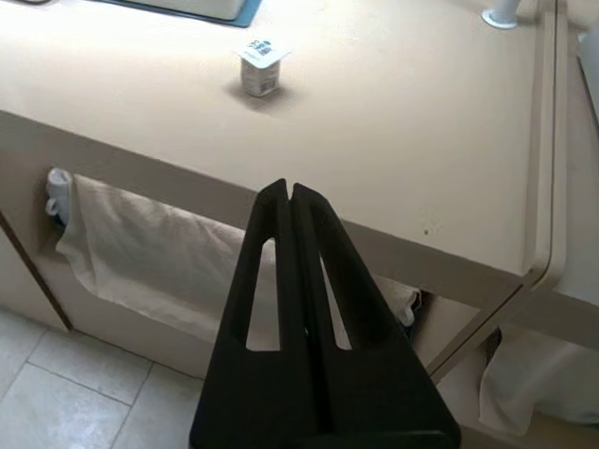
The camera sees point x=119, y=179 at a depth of 64.2 cm.
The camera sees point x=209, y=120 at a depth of 63.4 cm.
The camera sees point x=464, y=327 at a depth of 69.1 cm.
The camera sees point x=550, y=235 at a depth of 56.0 cm.
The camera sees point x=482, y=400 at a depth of 97.9 cm.
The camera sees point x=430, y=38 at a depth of 79.0 cm.
